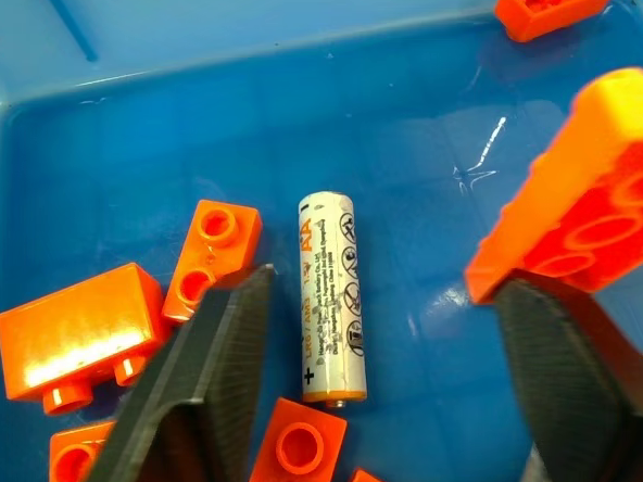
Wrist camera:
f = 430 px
> What is the depth value of the batteries at [329, 296]?
A: 49 mm B: 104 mm
B
> How far away does the spot at pixel [476, 273] sit from the point where this was shot?
A: 240 mm B: 520 mm C: 111 mm D: 51 mm
C
> For this photo, is the spot at pixel [29, 56] or the spot at pixel [443, 467] closer to the camera?
A: the spot at pixel [29, 56] B: the spot at pixel [443, 467]
B
